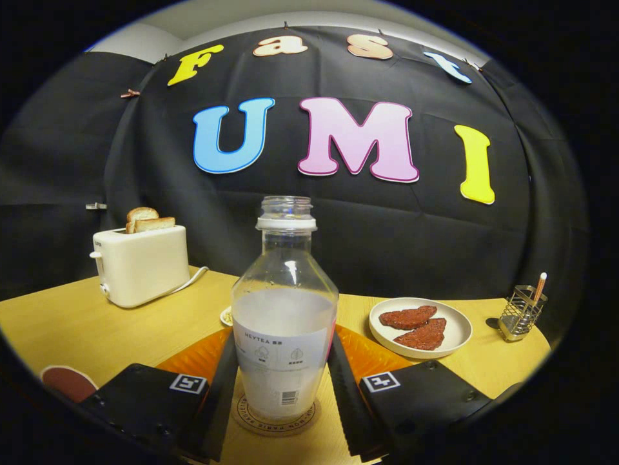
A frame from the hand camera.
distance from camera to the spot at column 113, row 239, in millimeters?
Maybe 252 millimeters.
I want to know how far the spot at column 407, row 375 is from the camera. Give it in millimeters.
I'd estimate 64 millimeters.
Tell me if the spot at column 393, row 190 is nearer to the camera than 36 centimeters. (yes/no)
No
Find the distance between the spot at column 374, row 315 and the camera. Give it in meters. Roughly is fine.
Estimated at 0.32 meters.
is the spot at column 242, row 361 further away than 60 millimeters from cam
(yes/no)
Yes
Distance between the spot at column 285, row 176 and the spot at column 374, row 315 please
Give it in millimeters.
About 452 millimeters.
